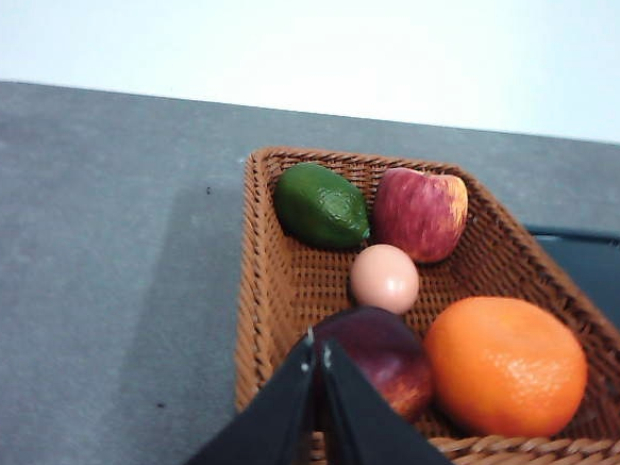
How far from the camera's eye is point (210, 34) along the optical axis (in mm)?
653

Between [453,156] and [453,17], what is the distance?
19.8cm

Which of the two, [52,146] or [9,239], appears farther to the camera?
[52,146]

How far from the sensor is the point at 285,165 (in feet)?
1.331

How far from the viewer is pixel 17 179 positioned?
17.02 inches

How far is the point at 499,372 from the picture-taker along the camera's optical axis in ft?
0.698

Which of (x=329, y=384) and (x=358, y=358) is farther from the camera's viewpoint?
(x=358, y=358)

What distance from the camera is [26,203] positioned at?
0.399 m

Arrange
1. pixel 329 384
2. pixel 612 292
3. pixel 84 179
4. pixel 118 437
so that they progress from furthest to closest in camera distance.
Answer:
pixel 84 179
pixel 612 292
pixel 118 437
pixel 329 384

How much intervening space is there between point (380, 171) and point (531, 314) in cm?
21.0

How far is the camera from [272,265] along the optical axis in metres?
0.289

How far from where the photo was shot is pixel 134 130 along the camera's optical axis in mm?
566

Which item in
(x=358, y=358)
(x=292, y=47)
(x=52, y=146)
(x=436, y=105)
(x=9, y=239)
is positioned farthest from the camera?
(x=436, y=105)

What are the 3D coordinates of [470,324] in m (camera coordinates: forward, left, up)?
(0.235, -0.079, -0.045)

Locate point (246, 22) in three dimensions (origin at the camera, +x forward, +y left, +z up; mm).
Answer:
(649, 84, 278)

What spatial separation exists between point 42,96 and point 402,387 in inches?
24.03

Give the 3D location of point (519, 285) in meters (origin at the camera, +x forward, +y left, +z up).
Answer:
(0.311, -0.136, -0.035)

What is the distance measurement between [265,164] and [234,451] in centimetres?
32.7

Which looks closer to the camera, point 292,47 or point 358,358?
point 358,358

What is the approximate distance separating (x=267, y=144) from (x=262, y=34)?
0.174 metres

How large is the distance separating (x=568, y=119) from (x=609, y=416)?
0.666m

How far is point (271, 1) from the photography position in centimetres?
63.9

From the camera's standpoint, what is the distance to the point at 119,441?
9.14 inches
